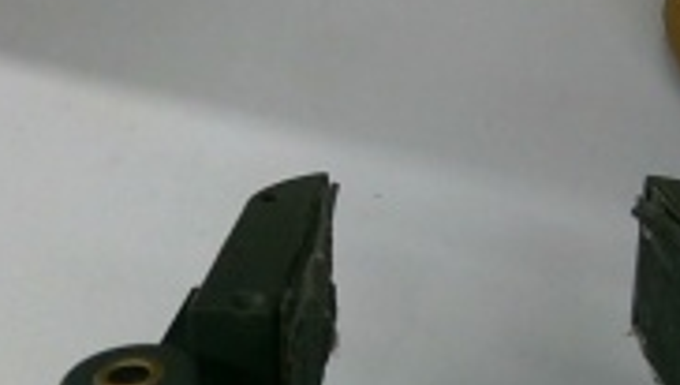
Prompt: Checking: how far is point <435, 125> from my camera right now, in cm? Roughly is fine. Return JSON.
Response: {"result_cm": 17}

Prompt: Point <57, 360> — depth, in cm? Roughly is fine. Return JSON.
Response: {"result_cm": 16}

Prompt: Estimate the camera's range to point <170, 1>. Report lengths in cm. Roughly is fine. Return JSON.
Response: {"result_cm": 21}

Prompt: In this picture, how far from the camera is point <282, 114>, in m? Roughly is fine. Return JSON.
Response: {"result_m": 0.18}

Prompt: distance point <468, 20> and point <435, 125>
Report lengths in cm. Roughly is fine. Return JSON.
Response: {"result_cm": 3}

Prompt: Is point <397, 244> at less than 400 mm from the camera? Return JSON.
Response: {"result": true}

